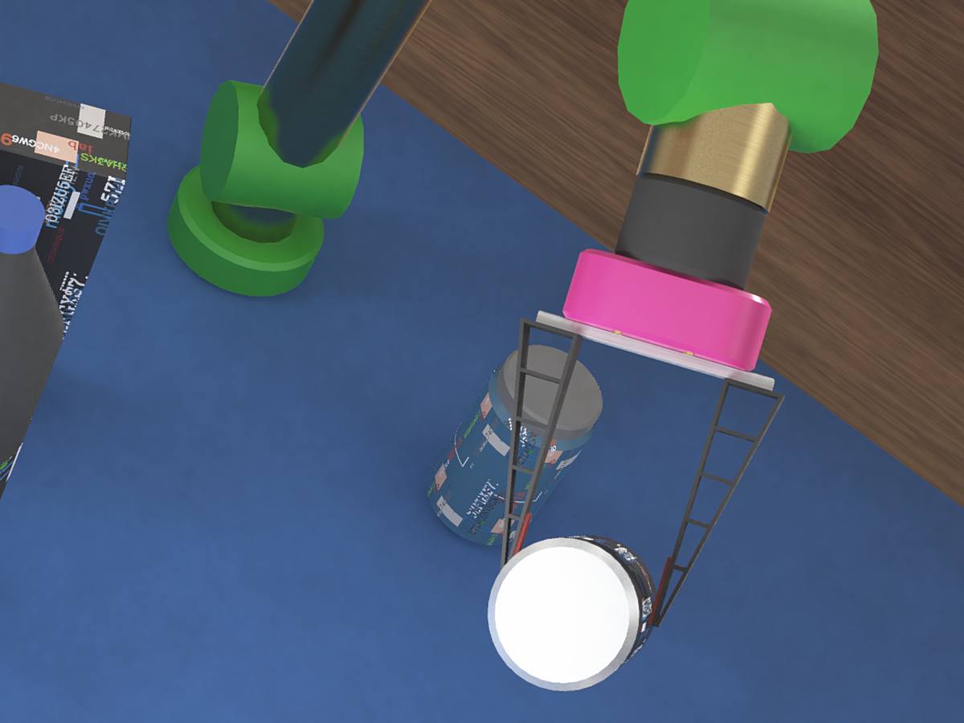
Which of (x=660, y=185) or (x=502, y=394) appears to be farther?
(x=502, y=394)

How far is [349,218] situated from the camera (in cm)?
153.1

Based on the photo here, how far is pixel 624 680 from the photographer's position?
1.346 metres

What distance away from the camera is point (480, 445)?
4.310 feet

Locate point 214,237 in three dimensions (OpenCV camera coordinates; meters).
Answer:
(-0.186, -0.086, 1.409)

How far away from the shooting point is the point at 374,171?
1578 mm

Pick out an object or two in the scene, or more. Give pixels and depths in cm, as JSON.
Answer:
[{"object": "can", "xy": [570, 610], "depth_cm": 87.4}]

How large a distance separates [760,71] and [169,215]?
0.641m

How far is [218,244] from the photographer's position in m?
1.406

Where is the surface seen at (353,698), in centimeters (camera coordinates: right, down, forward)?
(-7.9, 20.8, 124.9)

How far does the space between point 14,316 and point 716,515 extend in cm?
35.2

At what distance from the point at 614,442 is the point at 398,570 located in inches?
9.23

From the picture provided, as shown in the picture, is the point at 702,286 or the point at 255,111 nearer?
the point at 702,286

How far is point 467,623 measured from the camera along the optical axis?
1323 mm

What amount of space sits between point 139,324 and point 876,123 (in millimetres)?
609

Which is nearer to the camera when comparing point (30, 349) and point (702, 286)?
point (702, 286)

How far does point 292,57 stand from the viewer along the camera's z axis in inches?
51.35

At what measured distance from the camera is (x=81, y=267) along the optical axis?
118.3 centimetres
